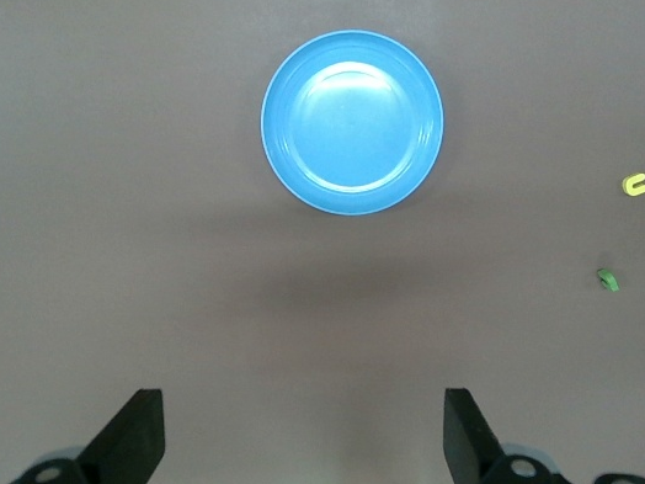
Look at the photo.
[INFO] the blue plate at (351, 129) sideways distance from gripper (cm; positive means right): +2.8
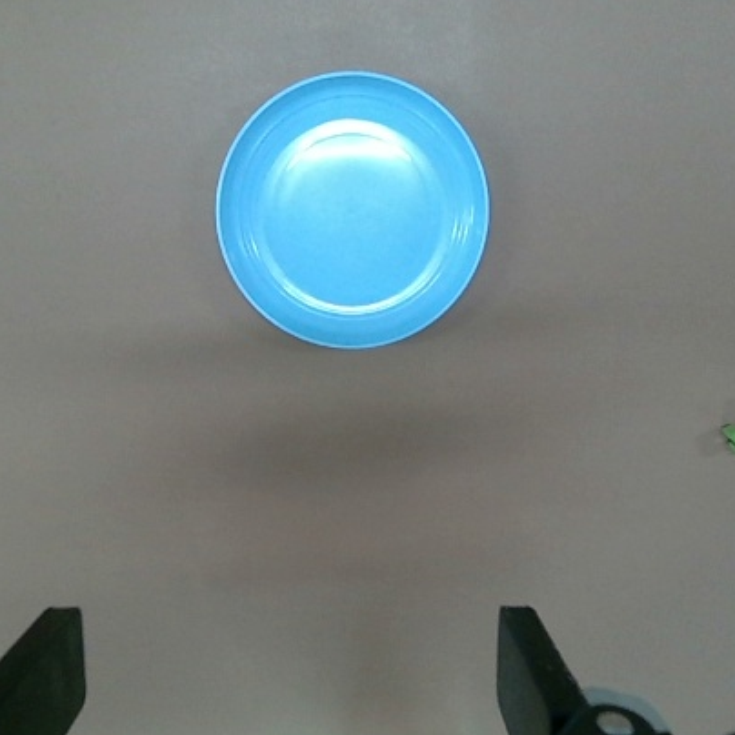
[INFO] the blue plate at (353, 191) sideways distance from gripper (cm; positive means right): +2.2
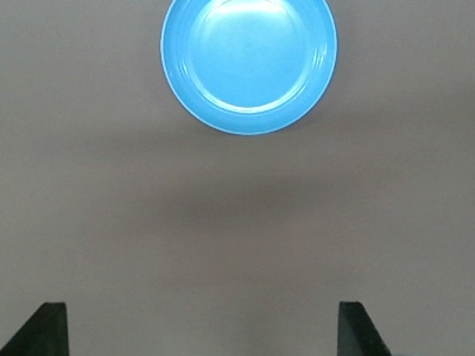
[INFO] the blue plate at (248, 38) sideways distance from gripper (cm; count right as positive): +2.8
